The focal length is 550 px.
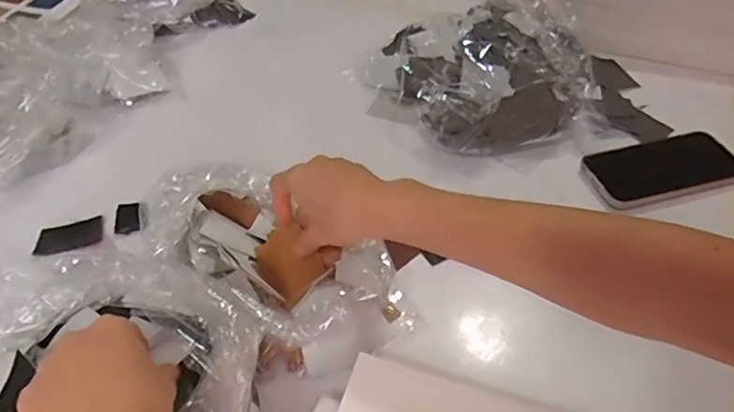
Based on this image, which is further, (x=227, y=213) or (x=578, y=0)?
(x=578, y=0)

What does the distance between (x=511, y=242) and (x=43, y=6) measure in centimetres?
84.7

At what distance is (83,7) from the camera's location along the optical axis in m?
0.787

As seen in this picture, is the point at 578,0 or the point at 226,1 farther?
the point at 226,1

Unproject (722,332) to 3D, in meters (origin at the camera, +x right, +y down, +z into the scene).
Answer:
(0.179, 0.064, 0.276)

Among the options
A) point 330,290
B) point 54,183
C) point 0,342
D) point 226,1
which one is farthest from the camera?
point 226,1

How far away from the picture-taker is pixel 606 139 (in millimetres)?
621

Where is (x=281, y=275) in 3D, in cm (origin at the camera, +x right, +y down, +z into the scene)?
(-7.4, 6.0, 47.3)

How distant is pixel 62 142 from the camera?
633mm

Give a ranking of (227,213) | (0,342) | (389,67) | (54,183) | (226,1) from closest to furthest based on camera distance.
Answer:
(0,342), (227,213), (54,183), (389,67), (226,1)

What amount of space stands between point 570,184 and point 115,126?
532 mm

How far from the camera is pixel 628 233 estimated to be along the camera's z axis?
0.304 meters

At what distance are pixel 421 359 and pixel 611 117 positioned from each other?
373 millimetres

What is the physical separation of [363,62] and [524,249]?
0.476m

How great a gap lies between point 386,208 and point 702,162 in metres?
0.408

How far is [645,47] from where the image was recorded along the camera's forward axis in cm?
71.7

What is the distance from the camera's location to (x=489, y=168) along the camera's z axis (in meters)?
0.605

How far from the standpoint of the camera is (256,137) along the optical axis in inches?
25.83

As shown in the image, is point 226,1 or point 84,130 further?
point 226,1

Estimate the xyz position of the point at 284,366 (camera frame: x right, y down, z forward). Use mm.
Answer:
(-66, 128, 438)

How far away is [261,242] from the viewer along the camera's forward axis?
0.508 metres

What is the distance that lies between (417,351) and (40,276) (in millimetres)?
296

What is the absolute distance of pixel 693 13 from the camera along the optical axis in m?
0.672
